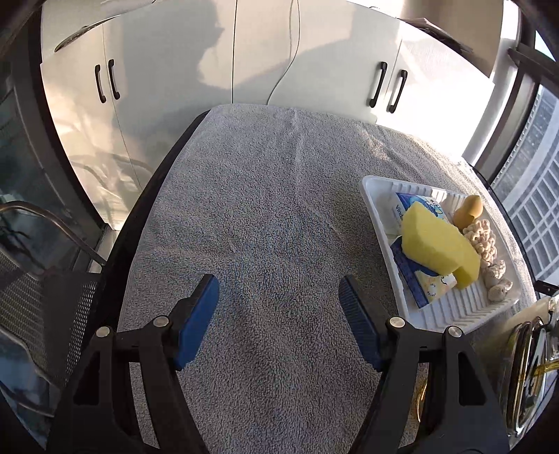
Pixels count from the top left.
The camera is 16.7 centimeters above the tabletop.
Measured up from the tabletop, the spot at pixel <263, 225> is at 0.0 centimeters.
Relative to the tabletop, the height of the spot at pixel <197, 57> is 10.1 centimeters.
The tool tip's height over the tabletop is 4.4 centimeters.
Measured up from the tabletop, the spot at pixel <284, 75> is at 5.8 centimeters.
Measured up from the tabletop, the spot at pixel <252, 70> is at 6.2 centimeters.
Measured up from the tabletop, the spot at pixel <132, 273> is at 0.0 centimeters.
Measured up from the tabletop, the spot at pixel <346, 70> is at 9.7 centimeters.
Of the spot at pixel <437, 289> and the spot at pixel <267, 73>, the spot at pixel <267, 73> is higher.
